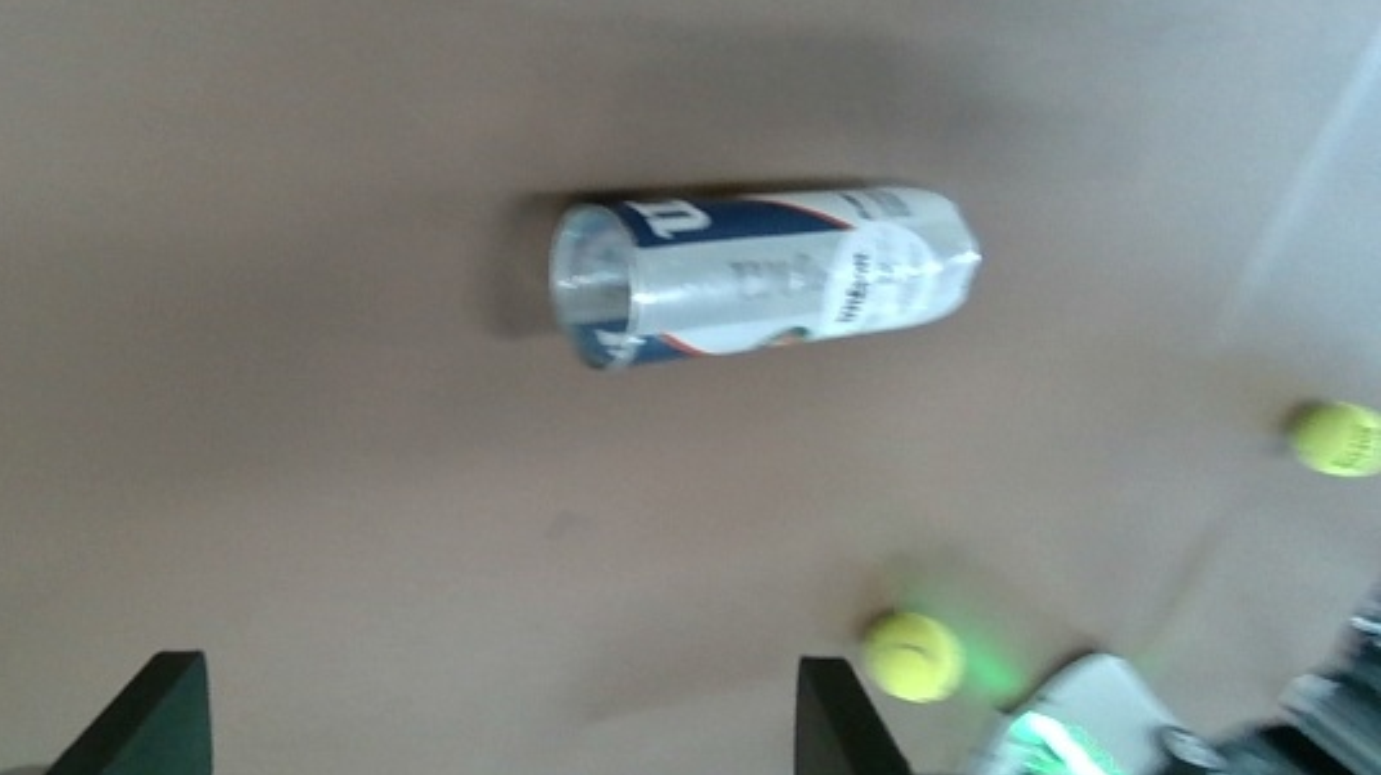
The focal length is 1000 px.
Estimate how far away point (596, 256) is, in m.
0.452
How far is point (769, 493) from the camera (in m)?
0.645
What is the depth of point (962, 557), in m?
0.801
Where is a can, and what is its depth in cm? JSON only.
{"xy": [655, 279], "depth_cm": 42.6}
